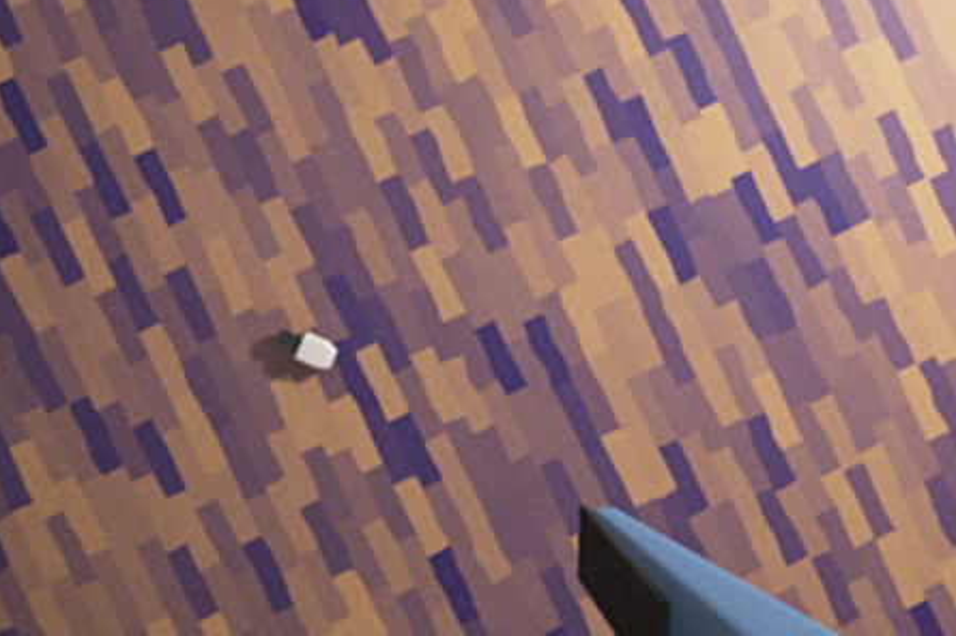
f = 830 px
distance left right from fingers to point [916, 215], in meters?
0.316 meters right, roughly.
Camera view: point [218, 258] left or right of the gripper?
Left!
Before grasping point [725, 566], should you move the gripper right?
Yes
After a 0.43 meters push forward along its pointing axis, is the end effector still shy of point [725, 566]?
No
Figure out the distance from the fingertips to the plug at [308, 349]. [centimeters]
28.1 centimeters in a straight line.
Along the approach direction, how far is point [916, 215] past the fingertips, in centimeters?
About 29.7 centimeters, forward only.
